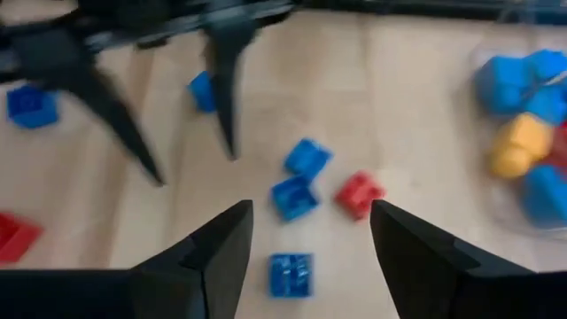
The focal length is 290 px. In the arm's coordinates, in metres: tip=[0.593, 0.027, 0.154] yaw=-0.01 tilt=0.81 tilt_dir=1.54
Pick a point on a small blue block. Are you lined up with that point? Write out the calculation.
Small blue block: at (290, 265)
Where the gripper would land if it went straight down: (294, 255)
Offset right in the image: about -0.003 m
Offset up in the image: about -0.007 m
Image right, in the arm's axes = (cos(yaw), sin(yaw)) = (cos(-0.01), sin(-0.01)) = (1.000, -0.010)
Image up, in the arm's axes = (-sin(yaw), cos(yaw)) = (0.010, 1.000)
Move = offset right * image right + offset up * image up = -0.003 * (1.000, -0.010) + (-0.007) * (0.010, 1.000) = (-0.003, -0.007) m
Goal = tip + move = (0.593, 0.027) + (-0.003, -0.007) = (0.590, 0.020) m
Length of the move = sqrt((-0.003)^2 + (-0.007)^2) = 0.008 m
Lined up (within 0.02 m)? 0.008 < 0.02, so yes
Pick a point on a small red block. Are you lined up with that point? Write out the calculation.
Small red block: at (361, 190)
Where the gripper would land if it went straight down: (294, 255)
Offset right in the image: about 0.058 m
Offset up in the image: about 0.055 m
Image right, in the arm's axes = (cos(yaw), sin(yaw)) = (cos(-0.01), sin(-0.01)) = (1.000, -0.010)
Image up, in the arm's axes = (-sin(yaw), cos(yaw)) = (0.010, 1.000)
Move = offset right * image right + offset up * image up = 0.058 * (1.000, -0.010) + 0.055 * (0.010, 1.000) = (0.059, 0.054) m
Goal = tip + move = (0.593, 0.027) + (0.059, 0.054) = (0.652, 0.081) m
Length of the move = sqrt(0.059^2 + 0.054^2) = 0.080 m
Lined up (within 0.02 m)? 0.080 >= 0.02, so no
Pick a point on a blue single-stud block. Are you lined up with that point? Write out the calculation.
Blue single-stud block: at (32, 103)
Where the gripper would land if it went straight down: (294, 255)
Offset right in the image: about -0.238 m
Offset up in the image: about 0.128 m
Image right, in the arm's axes = (cos(yaw), sin(yaw)) = (cos(-0.01), sin(-0.01)) = (1.000, -0.010)
Image up, in the arm's axes = (-sin(yaw), cos(yaw)) = (0.010, 1.000)
Move = offset right * image right + offset up * image up = -0.238 * (1.000, -0.010) + 0.128 * (0.010, 1.000) = (-0.237, 0.130) m
Goal = tip + move = (0.593, 0.027) + (-0.237, 0.130) = (0.356, 0.157) m
Length of the move = sqrt((-0.237)^2 + 0.130^2) = 0.270 m
Lined up (within 0.02 m)? 0.270 >= 0.02, so no
